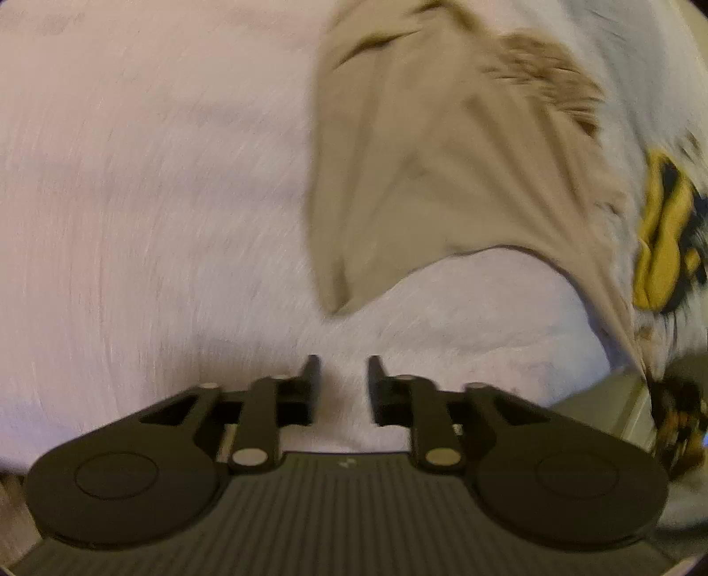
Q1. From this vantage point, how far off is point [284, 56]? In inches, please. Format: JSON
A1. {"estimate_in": 8.1}

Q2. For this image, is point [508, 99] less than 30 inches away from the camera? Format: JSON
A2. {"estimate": true}

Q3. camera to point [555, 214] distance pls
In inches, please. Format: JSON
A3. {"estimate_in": 11.9}

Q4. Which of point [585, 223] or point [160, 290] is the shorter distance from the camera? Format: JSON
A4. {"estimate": "point [160, 290]"}

